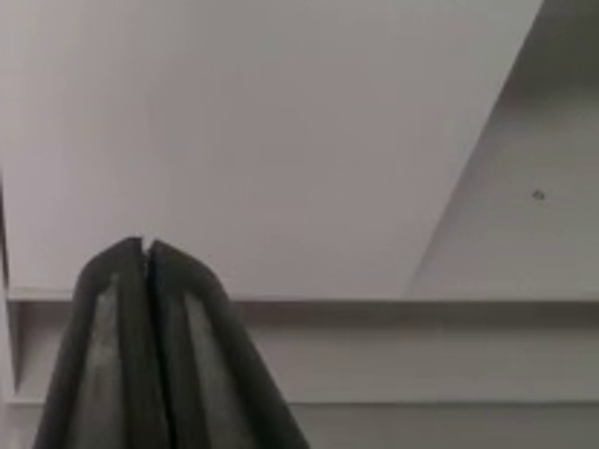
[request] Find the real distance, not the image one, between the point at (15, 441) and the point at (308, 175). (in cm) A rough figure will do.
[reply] 32 centimeters
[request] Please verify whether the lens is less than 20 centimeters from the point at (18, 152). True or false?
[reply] false
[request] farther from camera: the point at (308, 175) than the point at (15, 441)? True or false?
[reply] false
